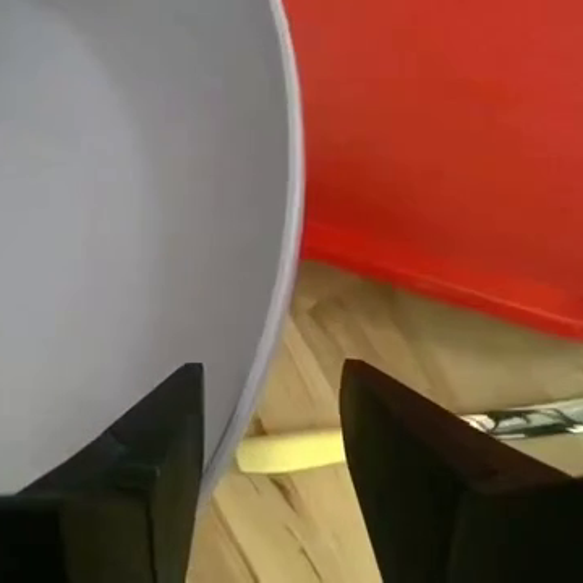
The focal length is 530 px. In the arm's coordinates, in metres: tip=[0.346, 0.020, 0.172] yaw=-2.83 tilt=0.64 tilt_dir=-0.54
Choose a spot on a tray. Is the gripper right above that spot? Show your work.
Tray: pixel (519, 120)
Spot straight below the gripper: (271, 382)
Gap right in the picture: about 0.061 m
Gap up in the picture: about 0.118 m
Picture right, in the arm's axes = (cos(yaw), sin(yaw)) = (cos(-2.83), sin(-2.83)) = (-0.952, -0.307)
Picture up, in the arm's axes = (-sin(yaw), cos(yaw)) = (0.307, -0.952)
Move = gap right * picture right + gap up * picture up = 0.061 * (-0.952, -0.307) + 0.118 * (0.307, -0.952) = (-0.022, -0.131) m
Goal = tip + move = (0.346, 0.020) + (-0.022, -0.131) = (0.324, -0.111) m
Length of the move = sqrt((-0.022)^2 + (-0.131)^2) = 0.133 m
Lined up (within 0.02 m)? 0.133 >= 0.02, so no
